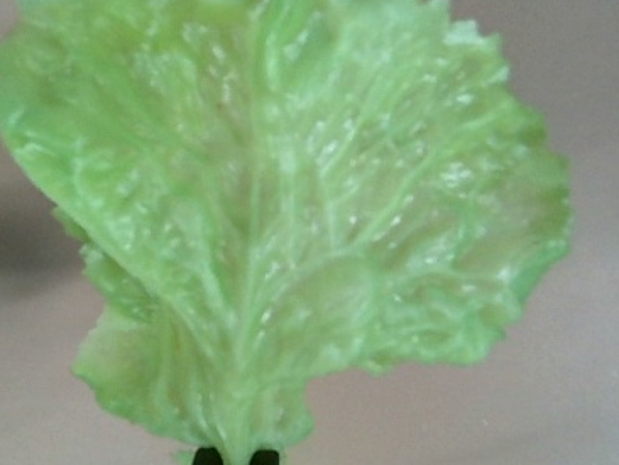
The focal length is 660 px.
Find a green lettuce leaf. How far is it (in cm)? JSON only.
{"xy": [300, 173], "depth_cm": 11.8}
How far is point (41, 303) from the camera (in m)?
0.32
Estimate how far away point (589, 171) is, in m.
0.32
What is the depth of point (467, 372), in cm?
39.6
